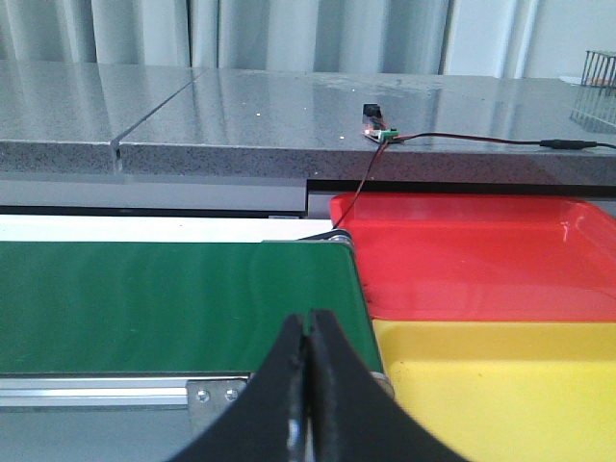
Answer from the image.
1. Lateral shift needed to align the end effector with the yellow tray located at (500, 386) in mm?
right by 139 mm
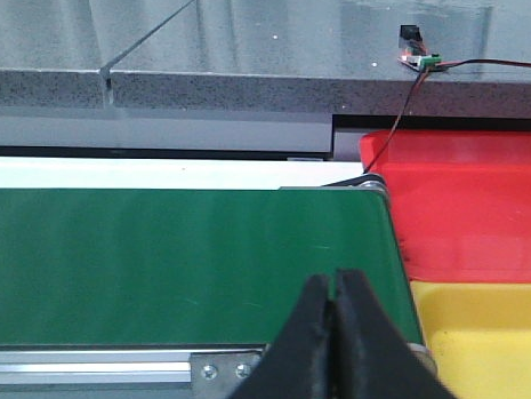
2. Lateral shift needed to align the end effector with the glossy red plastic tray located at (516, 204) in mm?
right by 170 mm
